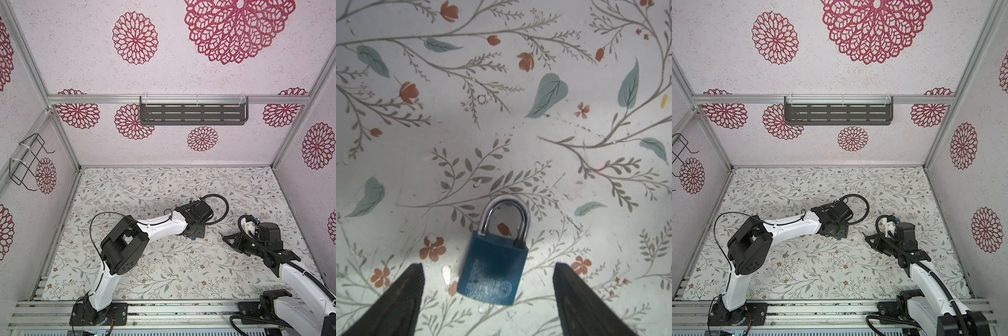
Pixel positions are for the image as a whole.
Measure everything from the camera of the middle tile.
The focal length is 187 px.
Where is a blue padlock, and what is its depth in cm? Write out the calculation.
Location: (491, 276)
Endpoints: (469, 240), (526, 257)
Size in the image = √((526 − 469)² + (257 − 240)²) = 59 px
Physical size ≈ 3.7 cm
Depth = focal length × physical size ÷ size in the image = 187 × 3.7 ÷ 59 = 11.7 cm
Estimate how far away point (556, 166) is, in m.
0.13
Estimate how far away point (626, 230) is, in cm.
13.8
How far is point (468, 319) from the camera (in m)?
0.13
